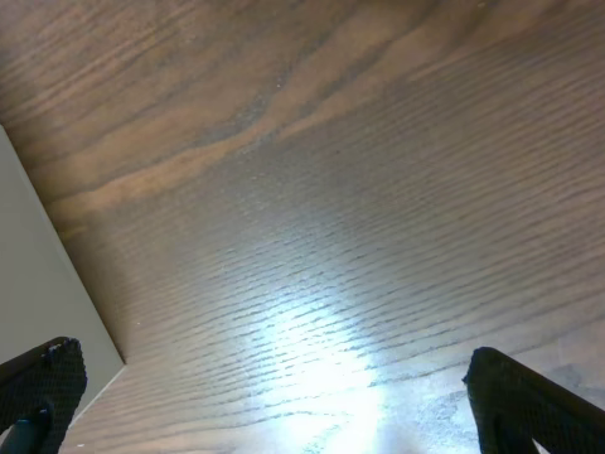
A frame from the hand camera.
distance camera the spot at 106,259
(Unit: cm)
26.4

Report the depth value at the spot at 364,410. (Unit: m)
0.265

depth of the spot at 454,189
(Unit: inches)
9.0

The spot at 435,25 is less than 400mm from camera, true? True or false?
True.

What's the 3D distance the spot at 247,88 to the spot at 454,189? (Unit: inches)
5.0

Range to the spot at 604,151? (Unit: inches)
8.5

